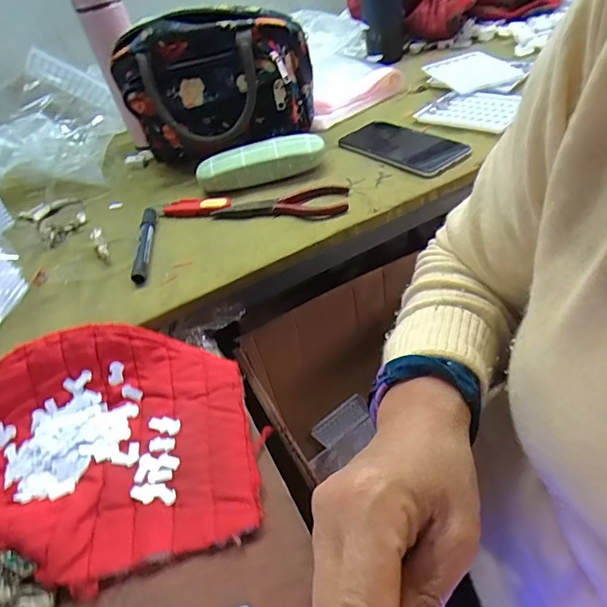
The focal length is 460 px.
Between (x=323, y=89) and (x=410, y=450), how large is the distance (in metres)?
0.774

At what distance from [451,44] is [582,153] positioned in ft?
2.488

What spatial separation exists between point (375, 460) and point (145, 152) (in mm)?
646

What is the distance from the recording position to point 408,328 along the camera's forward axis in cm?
32.3

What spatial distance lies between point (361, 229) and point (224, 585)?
33.3 centimetres

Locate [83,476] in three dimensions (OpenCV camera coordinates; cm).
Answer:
(-16.5, 13.0, 34.9)

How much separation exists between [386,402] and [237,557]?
0.454 feet

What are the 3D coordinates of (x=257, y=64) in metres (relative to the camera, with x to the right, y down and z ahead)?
(-0.055, -0.289, 0.562)

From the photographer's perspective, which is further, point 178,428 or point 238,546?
point 178,428

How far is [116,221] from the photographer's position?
592 mm

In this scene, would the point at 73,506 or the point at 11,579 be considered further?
the point at 73,506

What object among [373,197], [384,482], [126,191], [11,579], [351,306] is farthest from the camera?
[351,306]

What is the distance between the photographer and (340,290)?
2.565ft

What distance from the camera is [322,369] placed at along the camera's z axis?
2.745 feet

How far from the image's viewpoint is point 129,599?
11.39 inches

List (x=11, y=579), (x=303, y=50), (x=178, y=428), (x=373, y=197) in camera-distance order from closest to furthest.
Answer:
1. (x=11, y=579)
2. (x=178, y=428)
3. (x=373, y=197)
4. (x=303, y=50)

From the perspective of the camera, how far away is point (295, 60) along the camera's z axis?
0.589 meters

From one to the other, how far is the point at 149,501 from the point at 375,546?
0.714ft

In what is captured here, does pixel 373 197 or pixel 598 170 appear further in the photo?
pixel 373 197

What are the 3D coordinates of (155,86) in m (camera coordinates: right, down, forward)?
(-0.188, -0.274, 0.587)

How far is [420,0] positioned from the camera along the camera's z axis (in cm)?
85.8

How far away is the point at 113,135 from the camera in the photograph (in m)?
0.788

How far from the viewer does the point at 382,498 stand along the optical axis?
17.7 centimetres
